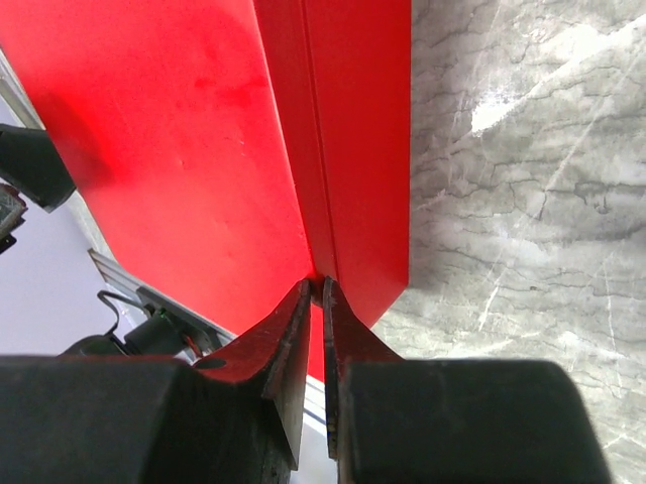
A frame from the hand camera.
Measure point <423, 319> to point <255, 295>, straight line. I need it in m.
0.097 m
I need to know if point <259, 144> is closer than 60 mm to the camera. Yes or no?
no
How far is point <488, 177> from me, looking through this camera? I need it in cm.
15.2 cm
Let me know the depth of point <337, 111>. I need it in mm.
122 mm
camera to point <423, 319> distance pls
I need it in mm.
219 mm
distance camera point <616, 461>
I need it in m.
0.180 m
